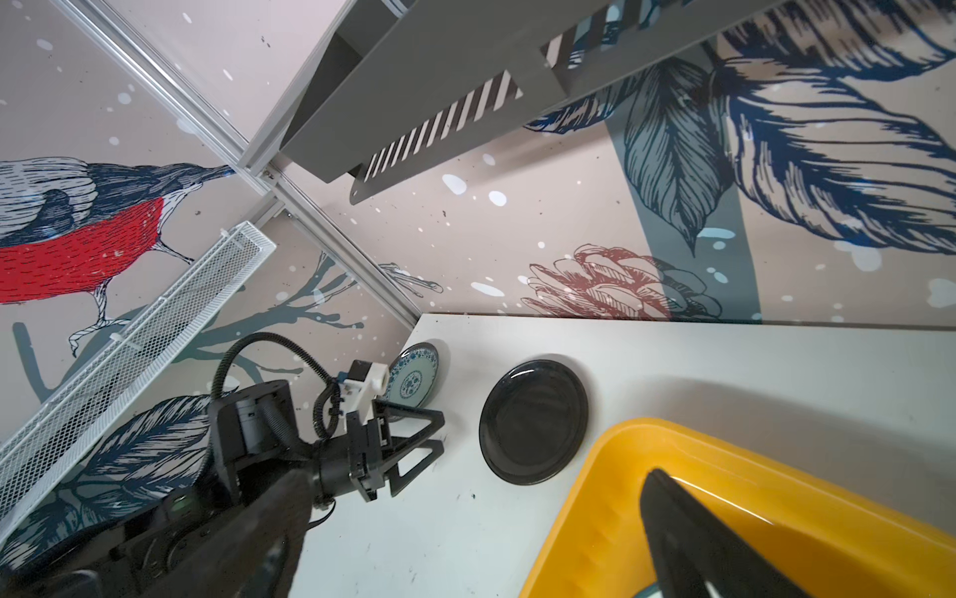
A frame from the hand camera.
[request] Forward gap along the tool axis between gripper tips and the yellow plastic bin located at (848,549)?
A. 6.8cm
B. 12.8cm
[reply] A
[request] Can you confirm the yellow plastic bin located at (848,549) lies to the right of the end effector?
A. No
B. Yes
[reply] B
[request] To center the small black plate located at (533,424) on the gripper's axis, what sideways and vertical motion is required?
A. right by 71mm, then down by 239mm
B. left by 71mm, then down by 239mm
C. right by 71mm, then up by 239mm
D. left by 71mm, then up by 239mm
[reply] A
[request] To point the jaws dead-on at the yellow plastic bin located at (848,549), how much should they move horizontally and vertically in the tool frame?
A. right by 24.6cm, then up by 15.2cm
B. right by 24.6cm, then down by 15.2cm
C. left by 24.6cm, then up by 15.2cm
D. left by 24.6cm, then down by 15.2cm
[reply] B
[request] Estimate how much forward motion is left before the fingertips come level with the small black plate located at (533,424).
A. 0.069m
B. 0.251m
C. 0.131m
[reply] B
